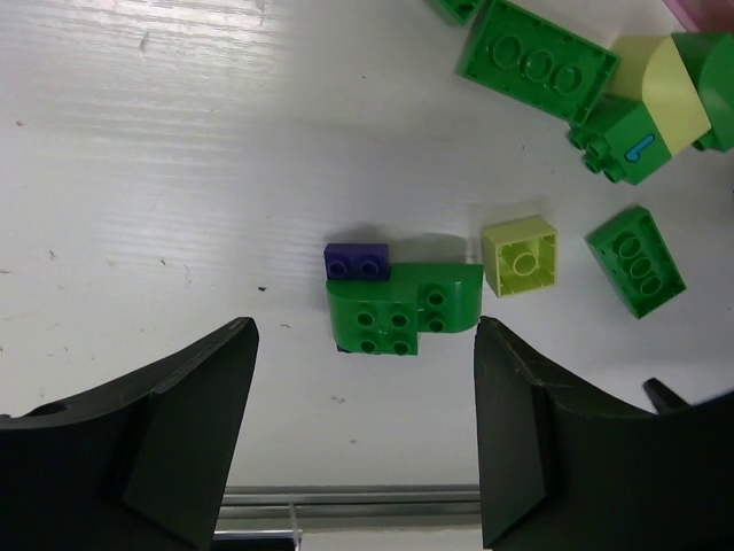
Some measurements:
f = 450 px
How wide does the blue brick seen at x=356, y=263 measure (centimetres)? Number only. 1.8
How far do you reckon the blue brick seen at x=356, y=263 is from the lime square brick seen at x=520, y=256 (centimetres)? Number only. 8.2
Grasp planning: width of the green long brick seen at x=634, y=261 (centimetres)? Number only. 3.3
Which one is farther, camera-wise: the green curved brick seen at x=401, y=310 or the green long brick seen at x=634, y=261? green long brick
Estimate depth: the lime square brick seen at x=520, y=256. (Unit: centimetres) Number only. 22.4
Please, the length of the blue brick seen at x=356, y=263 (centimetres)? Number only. 3.1
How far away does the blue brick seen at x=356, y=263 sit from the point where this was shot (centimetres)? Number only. 22.2
